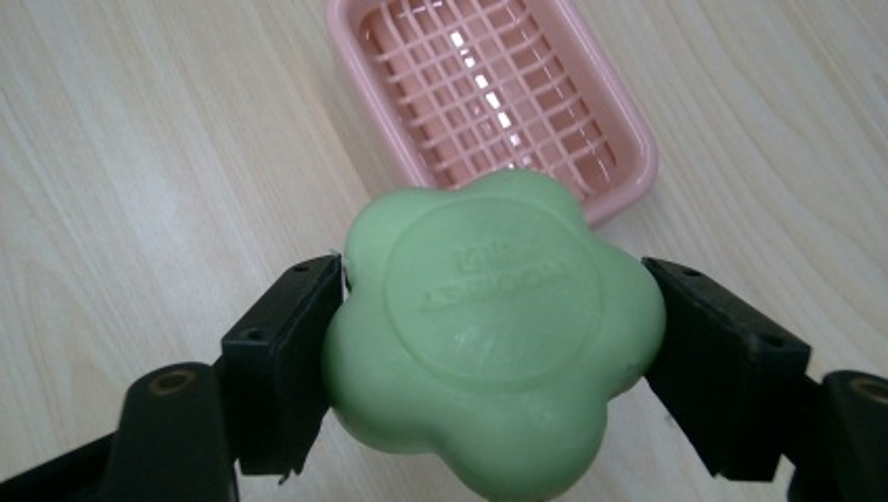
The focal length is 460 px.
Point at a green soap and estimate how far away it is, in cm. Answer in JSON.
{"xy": [497, 327], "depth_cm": 6.6}
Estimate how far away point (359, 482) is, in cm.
17.1
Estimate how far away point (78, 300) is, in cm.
17.5
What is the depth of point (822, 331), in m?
0.19
